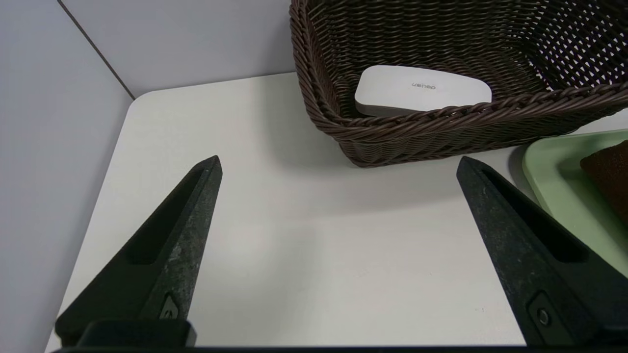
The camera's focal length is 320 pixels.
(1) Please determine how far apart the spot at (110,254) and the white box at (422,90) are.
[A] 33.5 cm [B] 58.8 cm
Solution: [A] 33.5 cm
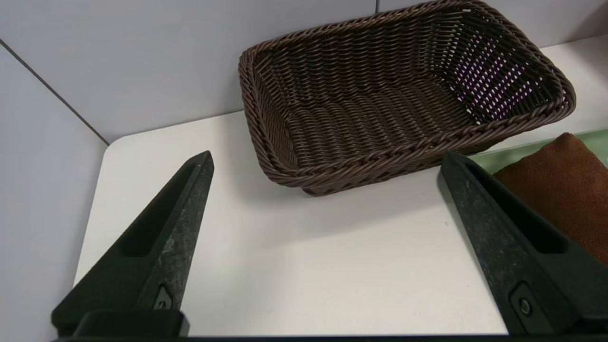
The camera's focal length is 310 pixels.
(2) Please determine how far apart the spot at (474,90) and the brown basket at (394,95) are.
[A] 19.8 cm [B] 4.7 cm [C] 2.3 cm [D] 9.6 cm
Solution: [D] 9.6 cm
